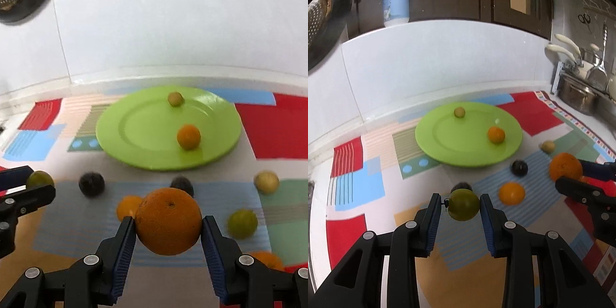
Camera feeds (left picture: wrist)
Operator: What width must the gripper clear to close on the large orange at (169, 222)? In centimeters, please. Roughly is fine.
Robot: 4 cm
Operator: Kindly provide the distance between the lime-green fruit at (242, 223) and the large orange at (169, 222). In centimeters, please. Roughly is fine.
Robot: I get 10 cm.
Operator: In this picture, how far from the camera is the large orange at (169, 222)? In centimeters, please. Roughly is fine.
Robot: It's roughly 10 cm from the lens.
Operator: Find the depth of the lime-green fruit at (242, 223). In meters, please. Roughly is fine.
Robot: Estimated at 0.17 m.
